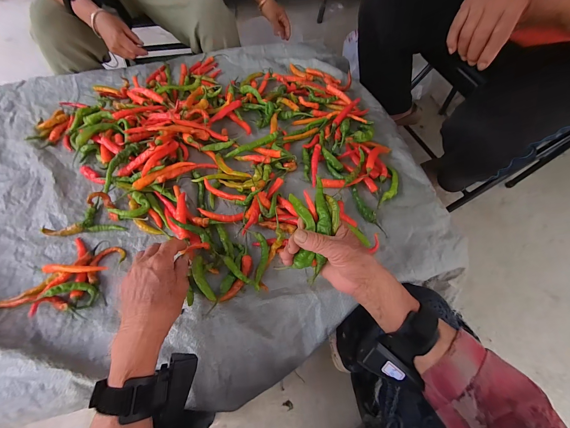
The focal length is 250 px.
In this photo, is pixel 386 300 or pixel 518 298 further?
pixel 518 298

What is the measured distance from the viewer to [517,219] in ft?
3.31

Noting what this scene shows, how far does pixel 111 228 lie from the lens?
1.423 feet

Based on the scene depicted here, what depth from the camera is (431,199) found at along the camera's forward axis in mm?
486

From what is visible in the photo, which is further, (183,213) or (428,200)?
(428,200)

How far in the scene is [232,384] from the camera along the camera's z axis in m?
0.33

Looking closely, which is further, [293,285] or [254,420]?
[254,420]

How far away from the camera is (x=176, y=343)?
33.7cm

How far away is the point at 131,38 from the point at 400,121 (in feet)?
2.96

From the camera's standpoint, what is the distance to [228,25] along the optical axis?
74.5 centimetres

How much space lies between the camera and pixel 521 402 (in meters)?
0.23

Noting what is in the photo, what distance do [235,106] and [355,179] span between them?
330 mm

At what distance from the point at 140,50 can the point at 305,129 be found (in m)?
0.50

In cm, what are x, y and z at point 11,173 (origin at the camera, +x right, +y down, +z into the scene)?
(-55.5, -8.3, 49.9)

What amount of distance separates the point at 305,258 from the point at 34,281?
432 millimetres

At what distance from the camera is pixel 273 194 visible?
461 millimetres

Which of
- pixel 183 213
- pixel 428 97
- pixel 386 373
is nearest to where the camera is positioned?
pixel 386 373

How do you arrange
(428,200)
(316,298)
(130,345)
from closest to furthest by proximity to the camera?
(130,345) < (316,298) < (428,200)

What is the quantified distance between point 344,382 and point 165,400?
0.53 m

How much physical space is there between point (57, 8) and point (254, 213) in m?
0.73

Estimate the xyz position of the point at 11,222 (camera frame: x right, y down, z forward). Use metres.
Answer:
(-0.489, 0.016, 0.440)

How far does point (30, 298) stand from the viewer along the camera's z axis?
36.0 centimetres

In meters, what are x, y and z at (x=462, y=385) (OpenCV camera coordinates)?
(0.180, 0.174, 0.249)
